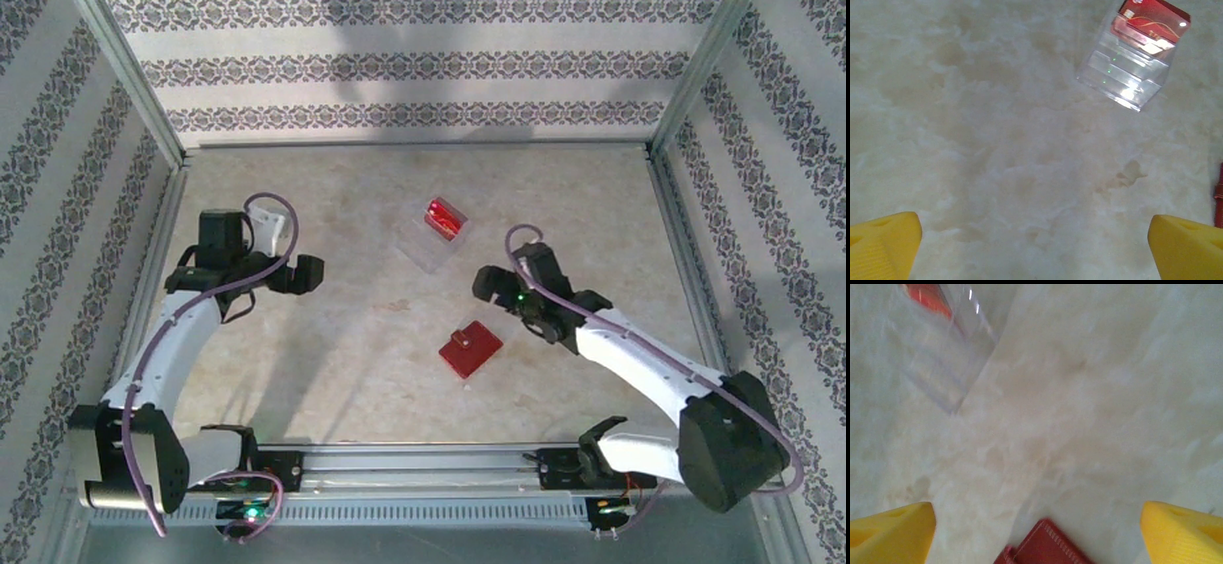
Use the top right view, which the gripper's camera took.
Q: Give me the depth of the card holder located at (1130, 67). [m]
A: 0.316 m
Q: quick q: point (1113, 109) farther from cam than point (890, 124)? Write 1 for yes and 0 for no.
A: 1
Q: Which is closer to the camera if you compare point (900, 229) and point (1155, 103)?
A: point (900, 229)
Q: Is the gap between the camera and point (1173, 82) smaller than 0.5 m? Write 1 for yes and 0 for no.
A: 1
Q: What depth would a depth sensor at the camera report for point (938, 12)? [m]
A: 0.311 m
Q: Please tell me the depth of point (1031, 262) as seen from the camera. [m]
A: 0.235 m
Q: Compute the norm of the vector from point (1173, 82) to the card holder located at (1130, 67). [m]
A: 0.104 m
